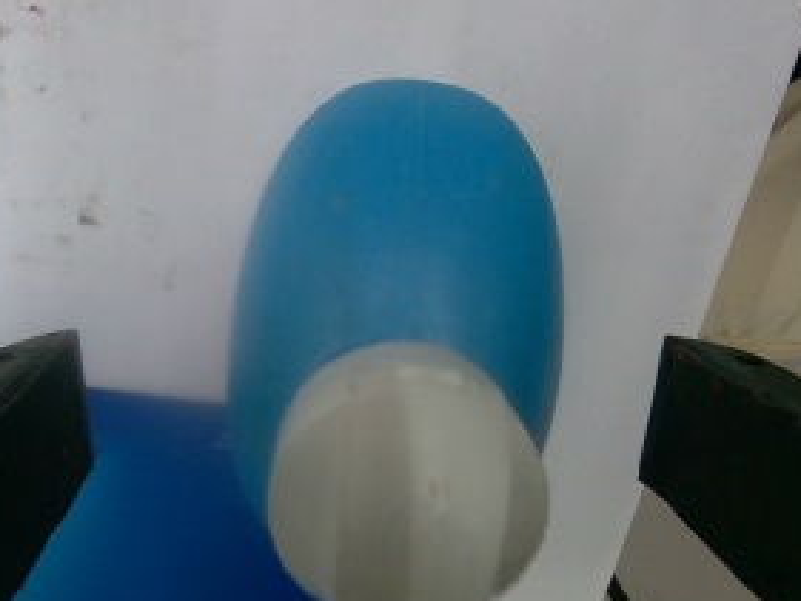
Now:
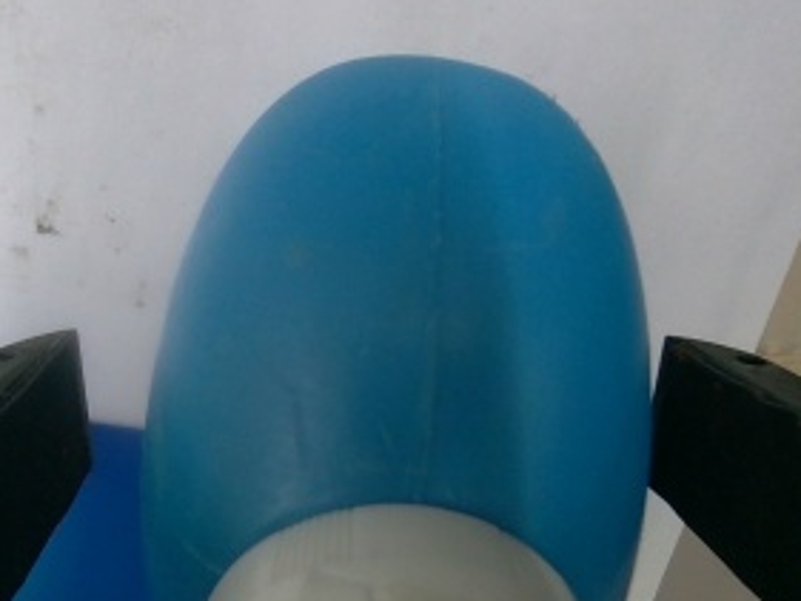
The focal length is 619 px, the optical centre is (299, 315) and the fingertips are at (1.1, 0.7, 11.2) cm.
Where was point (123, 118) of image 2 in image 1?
[157, 123]
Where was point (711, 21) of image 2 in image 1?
[655, 40]
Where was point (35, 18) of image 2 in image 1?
[82, 39]
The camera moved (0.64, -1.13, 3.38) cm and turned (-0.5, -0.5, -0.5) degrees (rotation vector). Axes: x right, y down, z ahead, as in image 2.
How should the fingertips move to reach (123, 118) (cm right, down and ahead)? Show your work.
In image 1: (157, 123)
Lens distortion: small
With the camera's turn undone = (157, 123) rotated by (0.5, 0.5, 0.5) degrees = (164, 116)
Shift in x = 164 - 123 = 41 px
Pixels from centre = 164 - 299 = -135 px
Depth = (focal length * move right - pixels from centre * move ahead) / shift = (619 * 0.64 - (-135) * 3.38) / 41 = (396.16 - (-456.3)) / 41 = 852.46 / 41 = 20.8 cm
Right of the camera = (x - centre x) * depth / focal length = (123 - 299) * 20.8 / 619 = -5.9 cm
Down from the camera = (y - centre y) * depth / focal length = (118 - 315) * 20.8 / 619 = -6.6 cm
Offset = (right, down, depth) - fingertips = (-5.9, -6.6, 20.8) - (1.1, 0.7, 11.2) = (-7.0, -7.3, 9.6) cm
Between the fingers? no
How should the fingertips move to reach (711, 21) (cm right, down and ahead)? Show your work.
In image 1: (655, 40)
Lens distortion: small
With the camera's turn undone = (655, 40) rotated by (0.5, 0.5, 0.5) degrees = (666, 35)
Shift in x = 666 - 711 = -45 px
Pixels from centre = 666 - 299 = 367 px
Depth = (focal length * move right - pixels from centre * move ahead) / shift = (619 * 0.64 - 367 * 3.38) / (-45) = (396.16 - 1240.46) / (-45) = -844.3 / (-45) = 18.8 cm
Right of the camera ≈ 12.7 cm
Down from the camera ≈ -9.1 cm
Offset = (right, down, depth) - fingertips = (12.7, -9.1, 18.8) - (1.1, 0.7, 11.2) = (11.6, -9.8, 7.6) cm
Between the fingers? no
